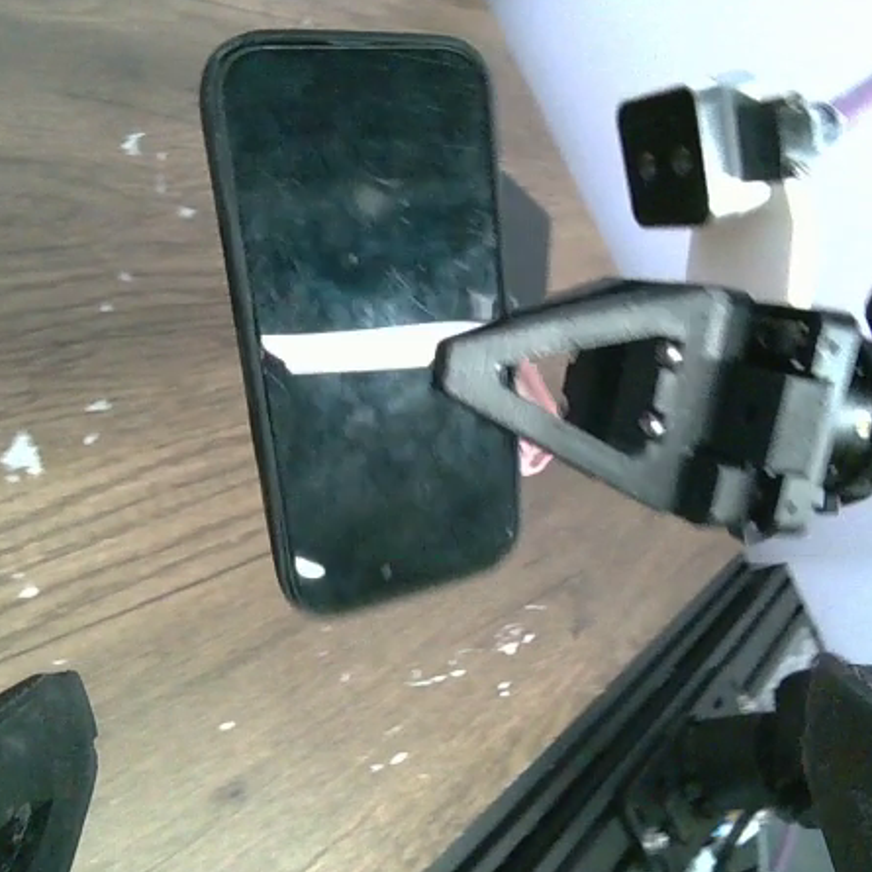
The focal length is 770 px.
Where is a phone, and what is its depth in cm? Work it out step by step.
Position in the image: (349, 144)
Edges: (337, 33), (407, 591)
Size in the image = √((407 - 337)² + (591 - 33)²) = 562 px
Real size ≈ 14.9 cm
Depth = focal length · real size / size in the image = 770 · 14.9 / 562 = 20.4 cm
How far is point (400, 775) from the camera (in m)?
0.39
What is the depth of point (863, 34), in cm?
66.2
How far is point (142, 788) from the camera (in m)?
0.31
